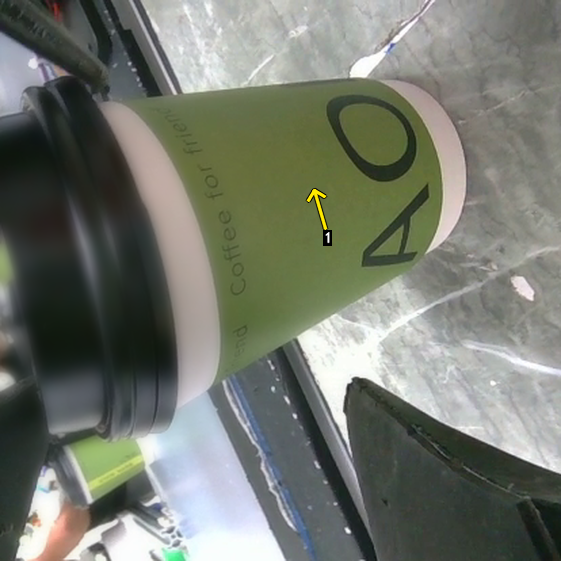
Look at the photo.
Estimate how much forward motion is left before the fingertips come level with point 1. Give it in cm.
2.3 cm
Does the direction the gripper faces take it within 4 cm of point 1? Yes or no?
no
